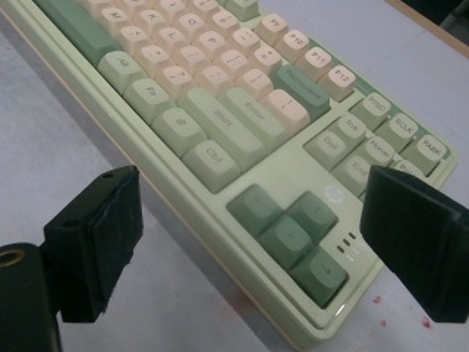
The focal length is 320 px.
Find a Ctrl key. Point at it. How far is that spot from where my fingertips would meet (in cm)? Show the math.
Where the fingertips would meet: at (251, 194), depth ≈ 11.2 cm
Ctrl key: at (207, 159), depth ≈ 14.3 cm
Forward = object depth - fingertip depth = 14.3 - 11.2 = 3.1 cm
Right of the fingertips ≈ -1.7 cm
Down from the fingertips ≈ -1.4 cm
Distance = √(forward² + right² + down²) = √(3.1² + (-1.7)² + (-1.4)²) = 3.8 cm
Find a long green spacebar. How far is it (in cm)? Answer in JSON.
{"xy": [88, 35], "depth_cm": 16.8}
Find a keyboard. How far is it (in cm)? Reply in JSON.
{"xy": [254, 128], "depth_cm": 16.1}
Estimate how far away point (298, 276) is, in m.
0.129
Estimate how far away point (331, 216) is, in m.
0.146
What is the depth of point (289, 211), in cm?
14.4
